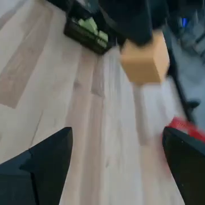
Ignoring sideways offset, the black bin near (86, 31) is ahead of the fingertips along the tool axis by 42 cm.
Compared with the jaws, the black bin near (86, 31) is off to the left.
